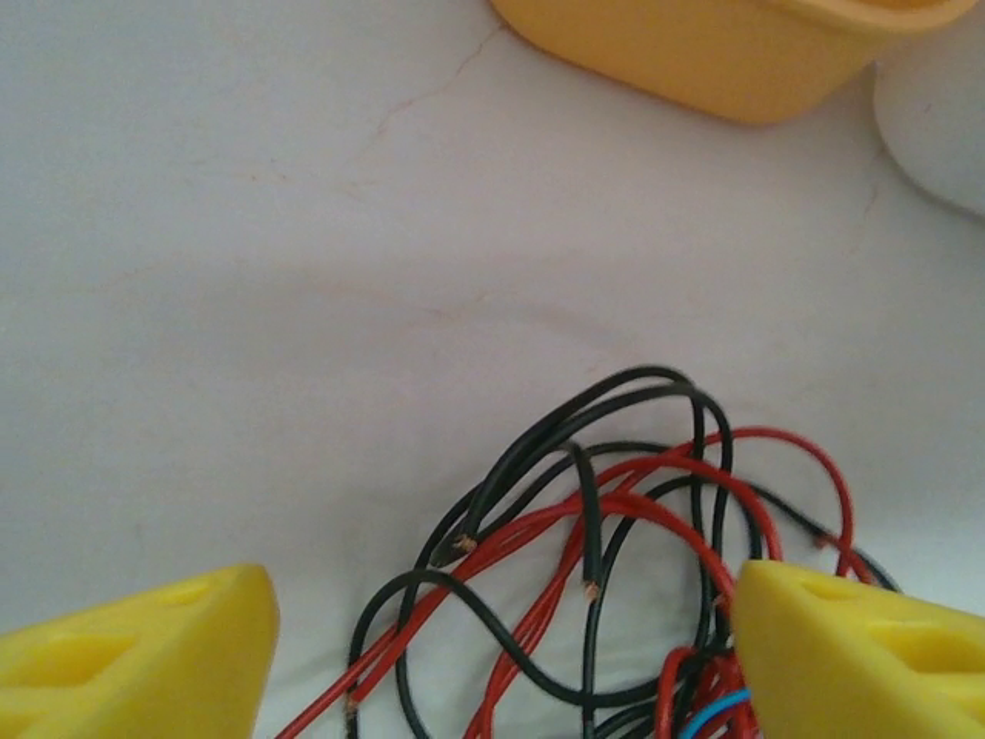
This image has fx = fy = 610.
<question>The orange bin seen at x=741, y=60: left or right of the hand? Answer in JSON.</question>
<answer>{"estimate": "right"}</answer>
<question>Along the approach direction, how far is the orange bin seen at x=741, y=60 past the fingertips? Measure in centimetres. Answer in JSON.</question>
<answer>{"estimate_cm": 14.3}</answer>
